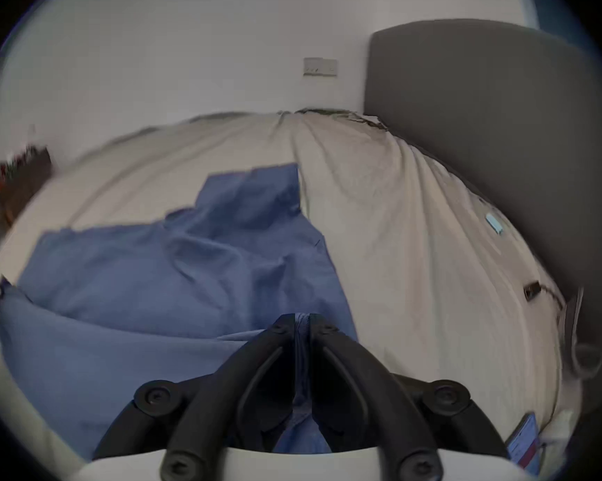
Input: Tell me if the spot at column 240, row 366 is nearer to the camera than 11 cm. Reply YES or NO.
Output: YES
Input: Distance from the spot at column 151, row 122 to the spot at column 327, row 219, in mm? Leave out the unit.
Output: 1159
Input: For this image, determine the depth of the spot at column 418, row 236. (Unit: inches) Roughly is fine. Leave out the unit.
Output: 10
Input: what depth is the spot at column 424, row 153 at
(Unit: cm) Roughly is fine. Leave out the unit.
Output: 54
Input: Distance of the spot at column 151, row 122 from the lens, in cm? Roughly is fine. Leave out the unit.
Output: 75
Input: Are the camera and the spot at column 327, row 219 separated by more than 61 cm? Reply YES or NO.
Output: NO
